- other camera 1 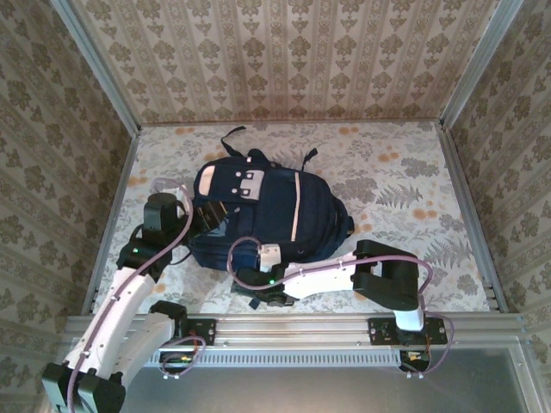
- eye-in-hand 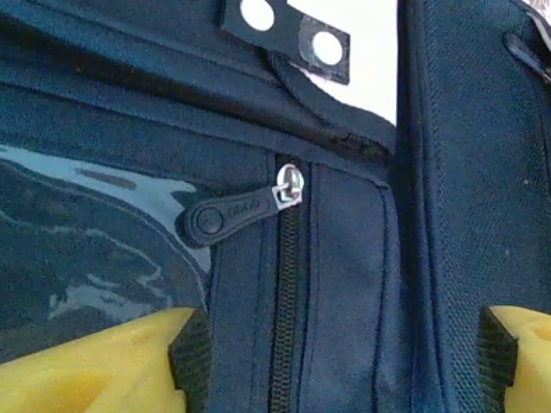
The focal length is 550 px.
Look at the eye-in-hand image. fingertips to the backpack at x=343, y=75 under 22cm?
Yes.
